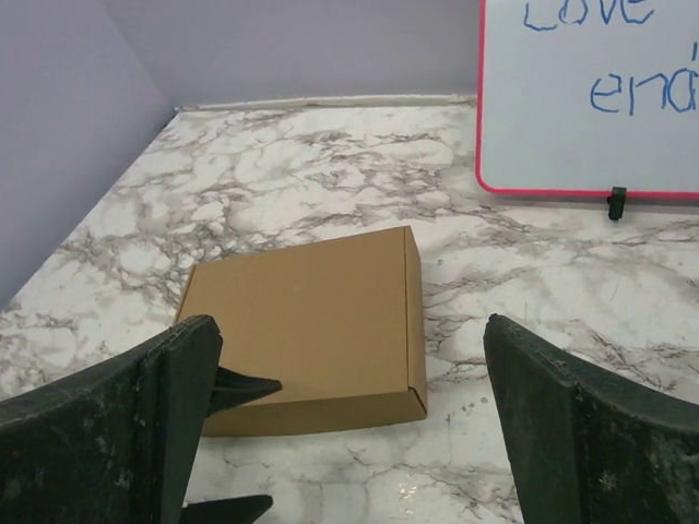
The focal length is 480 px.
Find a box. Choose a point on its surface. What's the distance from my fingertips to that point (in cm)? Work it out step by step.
Where the fingertips would meet: pixel (350, 325), depth ≈ 14.9 cm
Box: pixel (314, 305), depth ≈ 46.2 cm
Ahead = object depth - fingertip depth = 46.2 - 14.9 = 31.3 cm
Right of the fingertips ≈ -4.6 cm
Down from the fingertips ≈ 2.0 cm
Straight-line distance = √(ahead² + right² + down²) = √(31.3² + (-4.6)² + 2.0²) = 31.7 cm
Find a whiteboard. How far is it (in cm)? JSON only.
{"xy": [654, 97], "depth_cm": 45.5}
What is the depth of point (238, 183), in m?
0.740
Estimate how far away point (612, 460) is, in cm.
7.1
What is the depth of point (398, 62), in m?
0.728
